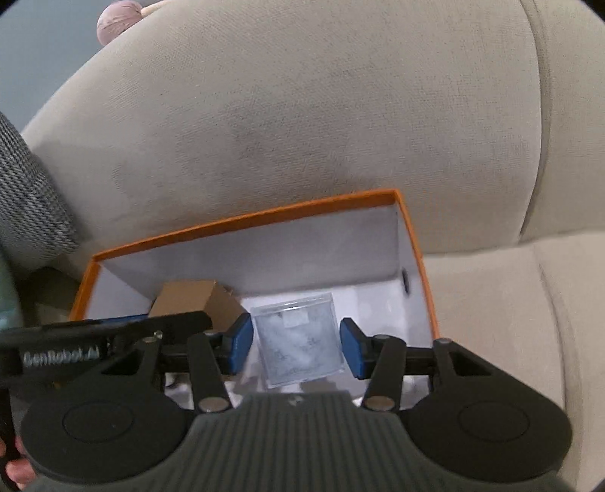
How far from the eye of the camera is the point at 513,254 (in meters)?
0.254

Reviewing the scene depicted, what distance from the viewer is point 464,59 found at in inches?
6.19

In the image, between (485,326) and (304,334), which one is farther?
(485,326)

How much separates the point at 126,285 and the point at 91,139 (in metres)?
0.178

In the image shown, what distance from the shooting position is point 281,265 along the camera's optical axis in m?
0.245

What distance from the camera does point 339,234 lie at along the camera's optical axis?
20.9 cm

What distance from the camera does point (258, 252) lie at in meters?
0.231

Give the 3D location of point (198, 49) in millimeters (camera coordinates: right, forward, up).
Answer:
(-90, 177, 168)

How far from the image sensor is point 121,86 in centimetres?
19.5

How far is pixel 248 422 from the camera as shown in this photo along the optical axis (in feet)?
0.162

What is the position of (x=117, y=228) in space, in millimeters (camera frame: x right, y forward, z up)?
(-238, 298, 30)

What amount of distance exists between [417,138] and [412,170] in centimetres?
2.9

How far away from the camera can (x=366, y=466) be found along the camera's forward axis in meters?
0.038

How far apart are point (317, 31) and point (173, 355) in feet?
0.725

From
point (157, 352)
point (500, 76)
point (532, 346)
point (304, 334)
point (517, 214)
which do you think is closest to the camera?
point (157, 352)

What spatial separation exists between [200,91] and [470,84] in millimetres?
223

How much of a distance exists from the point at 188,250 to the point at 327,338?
0.510 feet

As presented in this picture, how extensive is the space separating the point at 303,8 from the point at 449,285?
281mm

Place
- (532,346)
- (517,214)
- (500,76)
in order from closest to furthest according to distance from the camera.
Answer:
(500,76) < (532,346) < (517,214)

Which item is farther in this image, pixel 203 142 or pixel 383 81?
pixel 203 142

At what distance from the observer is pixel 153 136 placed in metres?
0.223

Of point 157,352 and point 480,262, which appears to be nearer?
point 157,352

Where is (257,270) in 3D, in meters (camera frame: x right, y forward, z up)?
(-0.044, 0.254, -0.017)
